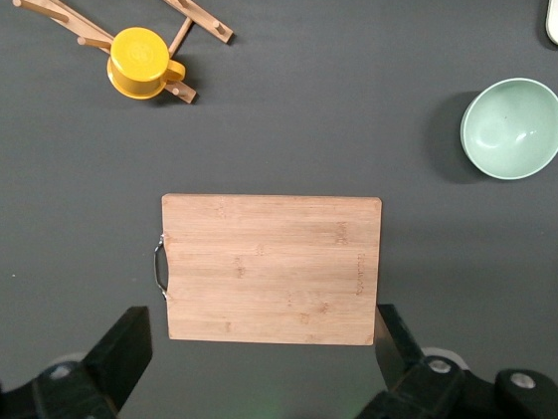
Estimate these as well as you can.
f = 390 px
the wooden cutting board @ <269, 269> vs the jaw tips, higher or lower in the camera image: higher
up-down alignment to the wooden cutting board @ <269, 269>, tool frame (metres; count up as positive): -0.11
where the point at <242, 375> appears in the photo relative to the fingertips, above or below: below
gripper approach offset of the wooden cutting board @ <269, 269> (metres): 0.42
